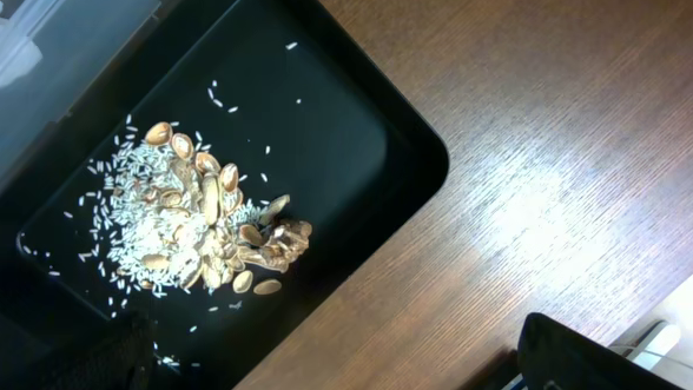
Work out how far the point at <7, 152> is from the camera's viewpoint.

About 245 millimeters

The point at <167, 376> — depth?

About 288 millimeters

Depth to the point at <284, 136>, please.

About 268 millimeters

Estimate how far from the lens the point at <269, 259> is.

About 270 millimeters

